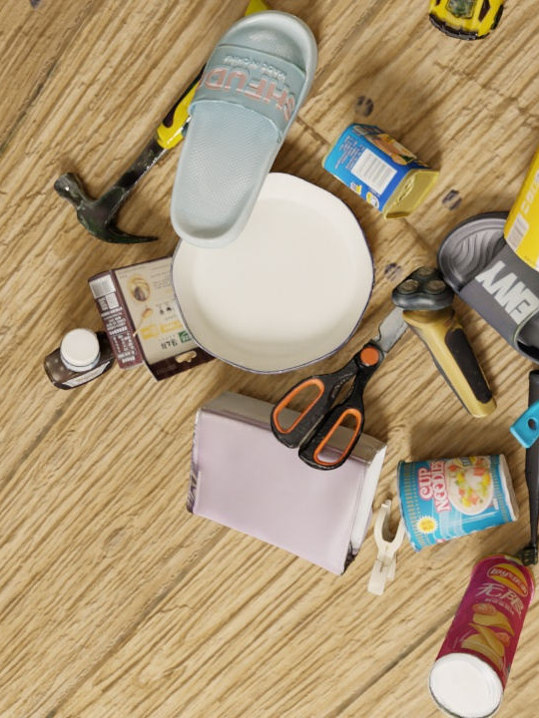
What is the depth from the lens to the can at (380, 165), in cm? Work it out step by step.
Opposite edges: (337, 139), (422, 202)
True size parallel to the image plane ≈ 10.3 cm
Size in pixels = √((422 - 337)² + (202 - 139)²) = 106 px
Focal length ≈ 920 px
Distance from the camera = focal length × true size / size in pixels = 920 × 10.3 / 106 = 89.4 cm
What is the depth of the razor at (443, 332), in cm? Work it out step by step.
Opposite edges: (406, 276), (496, 407)
True size parallel to the image plane ≈ 16.0 cm
Size in pixels = √((496 - 406)² + (407 - 276)²) = 159 px
Distance from the camera = focal length × true size / size in pixels = 920 × 16.0 / 159 = 92.6 cm
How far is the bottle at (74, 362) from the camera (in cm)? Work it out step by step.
Opposite edges: (45, 373), (110, 343)
True size parallel to the image plane ≈ 7.7 cm
Size in pixels = √((110 - 45)² + (373 - 343)²) = 72 px
Distance from the camera = focal length × true size / size in pixels = 920 × 7.7 / 72 = 98.4 cm
